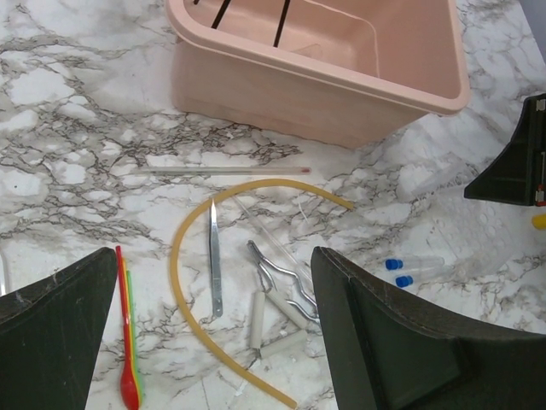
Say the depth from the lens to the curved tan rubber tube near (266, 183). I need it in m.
About 0.414 metres.
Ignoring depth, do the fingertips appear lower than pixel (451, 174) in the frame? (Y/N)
Y.
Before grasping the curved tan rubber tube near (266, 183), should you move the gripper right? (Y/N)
Y.
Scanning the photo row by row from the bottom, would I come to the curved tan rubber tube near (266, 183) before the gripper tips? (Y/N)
N.
